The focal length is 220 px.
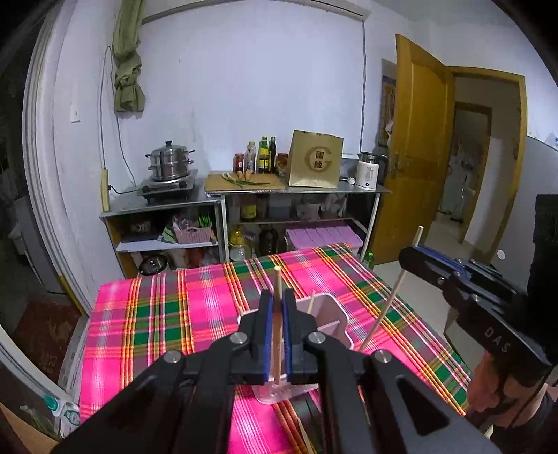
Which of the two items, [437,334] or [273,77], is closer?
[437,334]

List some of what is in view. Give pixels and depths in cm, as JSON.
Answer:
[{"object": "pink holder", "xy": [331, 314], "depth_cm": 31.3}, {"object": "table", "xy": [157, 314], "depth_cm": 41.4}]

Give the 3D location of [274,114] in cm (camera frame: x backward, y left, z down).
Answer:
(-133.2, 0.7, -88.6)

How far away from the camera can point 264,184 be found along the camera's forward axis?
1186 mm

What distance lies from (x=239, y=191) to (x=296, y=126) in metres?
0.748

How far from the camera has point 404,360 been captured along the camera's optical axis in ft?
1.081

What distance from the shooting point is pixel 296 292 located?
512mm

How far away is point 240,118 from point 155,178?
70.3 cm

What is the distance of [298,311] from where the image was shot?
0.099m

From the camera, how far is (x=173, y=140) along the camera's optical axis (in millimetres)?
1255

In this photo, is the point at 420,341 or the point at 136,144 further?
the point at 136,144

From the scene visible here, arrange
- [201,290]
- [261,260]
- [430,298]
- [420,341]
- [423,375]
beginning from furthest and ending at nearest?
[430,298] > [261,260] > [201,290] > [420,341] > [423,375]

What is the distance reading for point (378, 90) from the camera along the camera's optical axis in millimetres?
1328

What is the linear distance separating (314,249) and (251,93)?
1.204 m

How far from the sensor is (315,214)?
5.278 ft

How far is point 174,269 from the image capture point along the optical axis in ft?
4.764

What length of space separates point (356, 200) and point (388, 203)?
0.927ft

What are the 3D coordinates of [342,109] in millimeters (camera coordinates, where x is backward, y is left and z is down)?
(-1389, -516, -1017)
